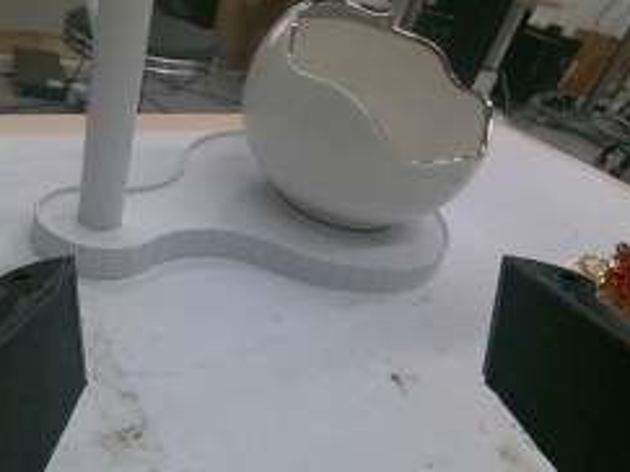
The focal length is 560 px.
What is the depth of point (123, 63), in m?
0.219
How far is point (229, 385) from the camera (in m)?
0.216
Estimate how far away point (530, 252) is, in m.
0.391
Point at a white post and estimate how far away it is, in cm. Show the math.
Location: (120, 29)
Edges: (89, 97), (135, 103)
Size in pixels = √((135 − 89)² + (103 − 97)²) = 46 px
Actual size ≈ 1.8 cm
Depth = focal length × actual size / size in pixels = 560 × 1.8 / 46 = 21.9 cm
